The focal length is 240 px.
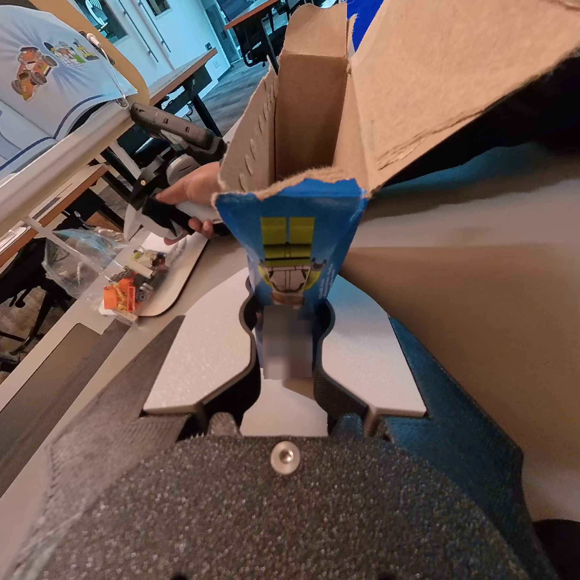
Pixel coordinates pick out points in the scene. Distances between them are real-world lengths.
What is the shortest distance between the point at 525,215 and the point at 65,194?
1.771m

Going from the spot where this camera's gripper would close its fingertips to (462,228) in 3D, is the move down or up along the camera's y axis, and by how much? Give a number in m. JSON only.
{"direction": "up", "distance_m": 0.045}

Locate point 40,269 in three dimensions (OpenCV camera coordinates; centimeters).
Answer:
(-170.9, -14.0, 166.8)

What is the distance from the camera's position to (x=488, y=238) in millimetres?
203

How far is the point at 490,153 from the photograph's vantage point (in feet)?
0.827

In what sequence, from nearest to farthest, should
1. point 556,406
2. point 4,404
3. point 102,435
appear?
1. point 102,435
2. point 556,406
3. point 4,404

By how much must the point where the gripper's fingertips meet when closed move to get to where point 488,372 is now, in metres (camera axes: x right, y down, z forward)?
(0.126, 0.061, 0.010)

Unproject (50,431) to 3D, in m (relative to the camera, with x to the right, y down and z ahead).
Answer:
(-0.270, 0.159, 0.275)

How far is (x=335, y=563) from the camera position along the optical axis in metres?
0.037

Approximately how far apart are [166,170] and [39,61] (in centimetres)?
14.2

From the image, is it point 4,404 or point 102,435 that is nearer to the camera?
point 102,435

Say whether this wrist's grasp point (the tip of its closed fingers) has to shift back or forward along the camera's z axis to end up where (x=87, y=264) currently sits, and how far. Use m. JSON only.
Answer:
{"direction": "forward", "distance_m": 0.172}

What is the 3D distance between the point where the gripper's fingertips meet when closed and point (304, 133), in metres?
0.085

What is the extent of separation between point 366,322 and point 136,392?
76 millimetres

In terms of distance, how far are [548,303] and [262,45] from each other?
3.810 m

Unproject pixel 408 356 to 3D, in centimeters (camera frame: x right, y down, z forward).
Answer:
(3.8, 2.1, 7.7)

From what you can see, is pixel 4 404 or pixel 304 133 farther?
pixel 4 404

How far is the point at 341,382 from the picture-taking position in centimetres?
6.8

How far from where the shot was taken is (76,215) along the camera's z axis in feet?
4.147

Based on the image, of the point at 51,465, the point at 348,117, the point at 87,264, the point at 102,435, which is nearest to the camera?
the point at 102,435

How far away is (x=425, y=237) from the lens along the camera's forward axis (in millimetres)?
227

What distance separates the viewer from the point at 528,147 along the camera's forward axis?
9.35 inches

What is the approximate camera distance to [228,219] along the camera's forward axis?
6.5 centimetres

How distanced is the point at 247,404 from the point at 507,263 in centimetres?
21.7

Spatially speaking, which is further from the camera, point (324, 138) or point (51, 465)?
point (51, 465)

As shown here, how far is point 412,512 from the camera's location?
4.2 centimetres

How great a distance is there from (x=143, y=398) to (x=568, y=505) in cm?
19.0
